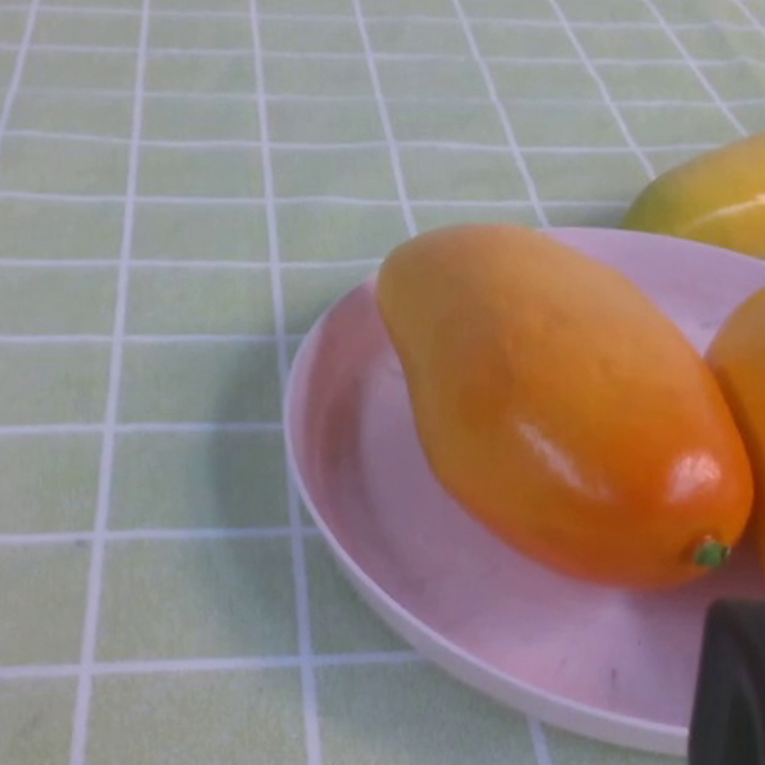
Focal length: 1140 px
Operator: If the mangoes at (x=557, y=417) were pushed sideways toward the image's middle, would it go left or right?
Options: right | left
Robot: left
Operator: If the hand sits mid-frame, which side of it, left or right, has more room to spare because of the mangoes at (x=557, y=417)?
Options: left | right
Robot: left
